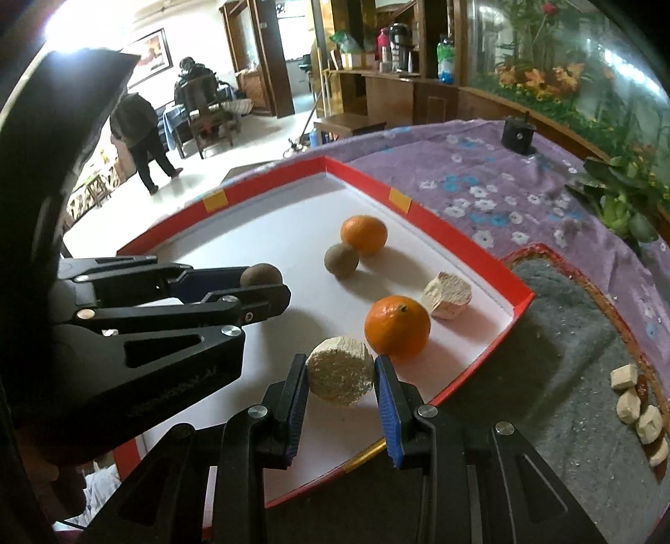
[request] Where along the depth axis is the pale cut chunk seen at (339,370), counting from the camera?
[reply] Roughly 106 mm
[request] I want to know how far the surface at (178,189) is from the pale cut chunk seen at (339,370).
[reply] Roughly 2620 mm
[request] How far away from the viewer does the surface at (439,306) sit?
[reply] Roughly 145 mm
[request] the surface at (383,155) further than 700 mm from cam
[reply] No
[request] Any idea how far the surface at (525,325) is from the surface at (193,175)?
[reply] Roughly 2784 mm
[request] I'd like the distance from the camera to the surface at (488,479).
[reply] Roughly 50 mm
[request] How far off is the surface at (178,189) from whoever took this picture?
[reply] Roughly 1958 mm
